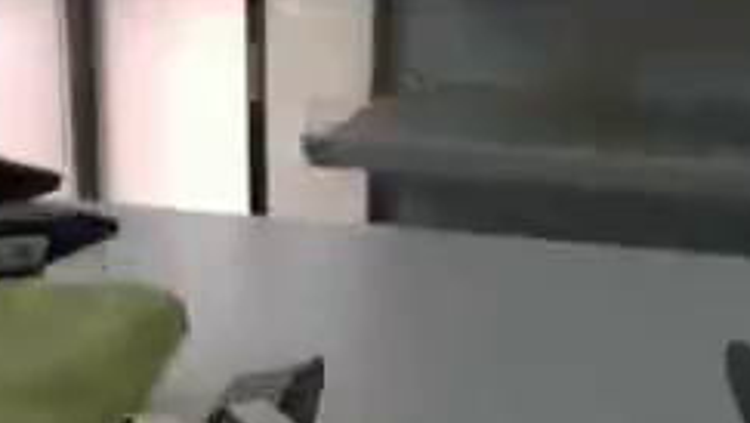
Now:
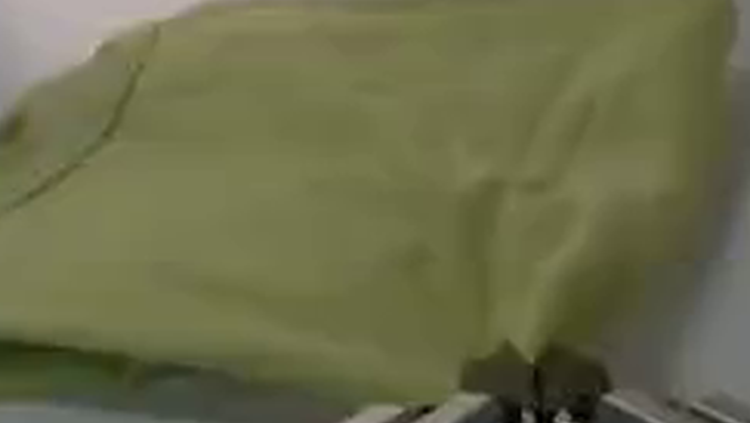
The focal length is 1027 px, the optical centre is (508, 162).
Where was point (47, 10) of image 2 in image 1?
out of view
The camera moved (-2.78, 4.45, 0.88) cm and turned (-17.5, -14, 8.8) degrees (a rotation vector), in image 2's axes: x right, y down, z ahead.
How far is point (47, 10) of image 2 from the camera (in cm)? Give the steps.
Same point in image 1: out of view, so can't triangulate
Depth ≈ 60.3 cm
